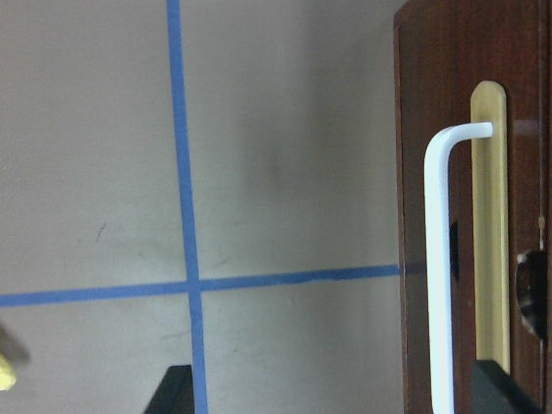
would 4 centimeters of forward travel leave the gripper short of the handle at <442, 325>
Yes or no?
Yes.

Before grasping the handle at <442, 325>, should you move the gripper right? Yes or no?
Yes.

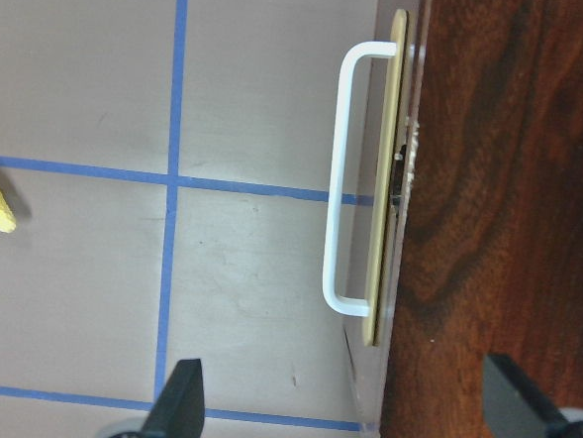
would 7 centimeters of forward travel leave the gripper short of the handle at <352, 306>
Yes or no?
Yes.

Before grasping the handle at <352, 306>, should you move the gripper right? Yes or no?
Yes.

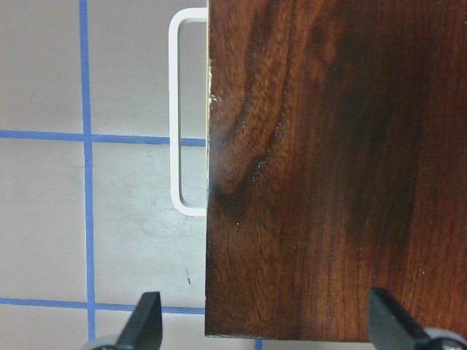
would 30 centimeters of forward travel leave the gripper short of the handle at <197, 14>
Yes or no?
No.

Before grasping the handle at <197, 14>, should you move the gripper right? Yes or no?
No.

